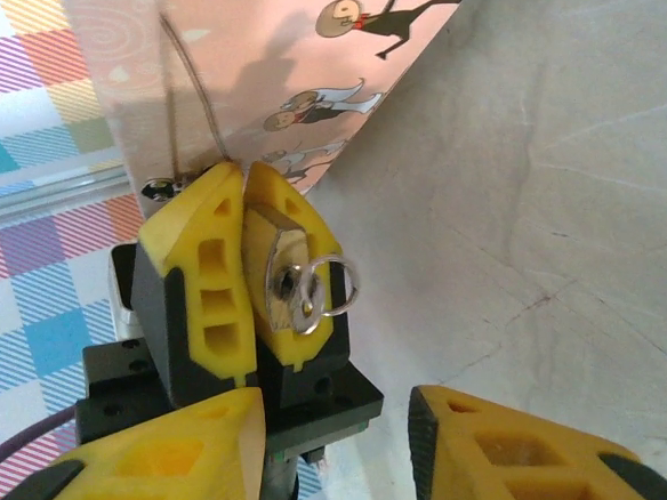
* **3D distance between the brass padlock near (x=270, y=252) and the small silver key near (x=304, y=298) (centimeters):** 1.7
* **estimated depth of the brass padlock near (x=270, y=252) (centimeters):** 11.9
* **sensor-to-small silver key near (x=304, y=298) distance (centimeters):** 12.5
* **estimated depth of the point at (x=275, y=494) (centimeters):** 15.8
* **the point at (x=461, y=228) z distance from camera (centimeters):** 16.6
* **the point at (x=295, y=464) observed depth (centimeters):** 16.6
* **farthest of the point at (x=91, y=142) and the point at (x=375, y=284):** point at (x=91, y=142)
* **the point at (x=112, y=429) distance from lens (centimeters):** 13.8
